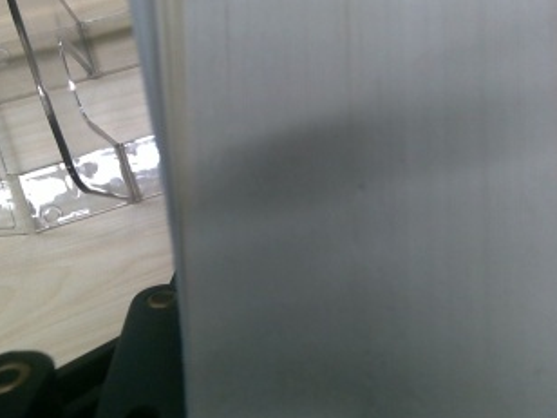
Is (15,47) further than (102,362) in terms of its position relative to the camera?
Yes

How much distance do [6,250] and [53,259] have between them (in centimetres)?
3.4

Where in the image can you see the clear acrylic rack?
(20, 147)

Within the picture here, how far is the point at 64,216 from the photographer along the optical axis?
28.5 cm

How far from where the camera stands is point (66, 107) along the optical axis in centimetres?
28.6

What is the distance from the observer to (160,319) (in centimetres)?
7.6

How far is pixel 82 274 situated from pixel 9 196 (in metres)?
0.078

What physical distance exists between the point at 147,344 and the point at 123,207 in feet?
0.801

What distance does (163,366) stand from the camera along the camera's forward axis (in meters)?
0.064

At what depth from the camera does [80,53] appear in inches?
11.32

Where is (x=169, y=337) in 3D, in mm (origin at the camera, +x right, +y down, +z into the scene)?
(-20, 23, 71)

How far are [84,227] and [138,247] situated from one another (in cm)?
4.3

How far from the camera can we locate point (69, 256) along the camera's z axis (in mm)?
286

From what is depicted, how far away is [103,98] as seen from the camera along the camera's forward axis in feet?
0.952

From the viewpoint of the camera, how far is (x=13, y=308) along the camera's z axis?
28.0 centimetres

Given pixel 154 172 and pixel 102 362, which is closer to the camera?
pixel 102 362

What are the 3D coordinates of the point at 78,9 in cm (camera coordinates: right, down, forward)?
(-15.1, -15.0, 28.8)
